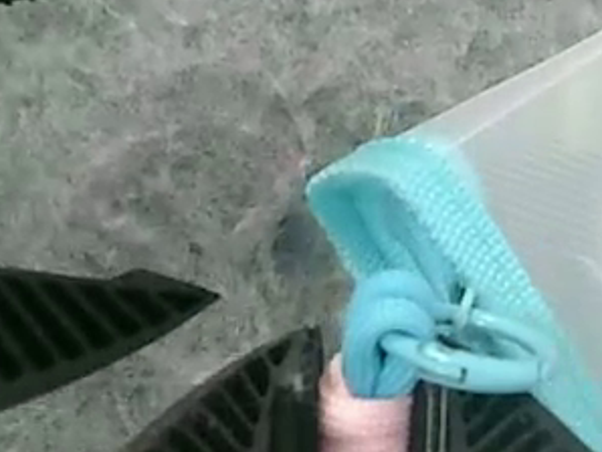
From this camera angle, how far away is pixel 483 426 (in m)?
0.115

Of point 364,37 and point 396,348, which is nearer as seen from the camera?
point 396,348

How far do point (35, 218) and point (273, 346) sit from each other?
0.113 metres

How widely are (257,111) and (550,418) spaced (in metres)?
0.141

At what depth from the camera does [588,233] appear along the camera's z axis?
23.4 cm

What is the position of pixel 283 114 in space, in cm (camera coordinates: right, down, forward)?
(-0.4, -2.9, 23.6)

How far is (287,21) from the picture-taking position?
9.50 inches

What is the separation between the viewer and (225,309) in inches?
8.91

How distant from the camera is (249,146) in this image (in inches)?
9.22

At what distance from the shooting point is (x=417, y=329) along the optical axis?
12.8 centimetres

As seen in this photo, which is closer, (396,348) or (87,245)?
(396,348)

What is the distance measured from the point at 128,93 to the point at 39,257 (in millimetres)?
45

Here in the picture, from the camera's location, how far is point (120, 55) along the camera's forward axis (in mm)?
237

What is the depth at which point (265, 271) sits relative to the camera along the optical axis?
8.99 inches

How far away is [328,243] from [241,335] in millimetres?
31

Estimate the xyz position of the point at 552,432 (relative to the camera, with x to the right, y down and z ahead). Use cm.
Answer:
(3.1, 2.6, 10.9)

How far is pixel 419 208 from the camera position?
153 mm

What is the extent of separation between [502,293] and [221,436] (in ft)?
0.187

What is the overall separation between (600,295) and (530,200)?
0.102 ft

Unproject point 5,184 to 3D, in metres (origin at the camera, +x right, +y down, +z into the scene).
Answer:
(-0.070, -0.010, 0.231)
